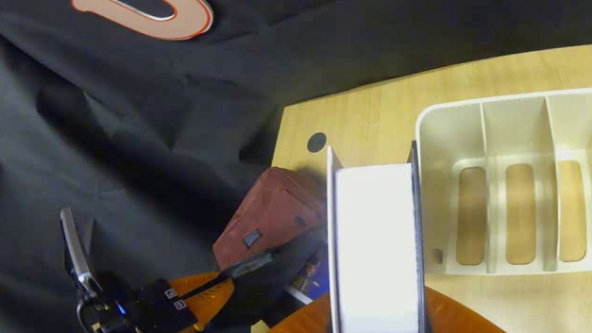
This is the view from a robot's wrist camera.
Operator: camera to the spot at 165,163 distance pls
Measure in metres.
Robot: ~0.814 metres
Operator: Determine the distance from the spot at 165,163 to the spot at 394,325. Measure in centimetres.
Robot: ~82.8 centimetres
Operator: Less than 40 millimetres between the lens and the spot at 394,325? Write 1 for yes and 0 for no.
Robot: 0
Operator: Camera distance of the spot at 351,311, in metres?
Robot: ~0.104 metres
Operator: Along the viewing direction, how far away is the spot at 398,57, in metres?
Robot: ~0.504 metres
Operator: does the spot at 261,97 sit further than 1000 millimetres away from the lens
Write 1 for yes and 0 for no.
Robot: 0
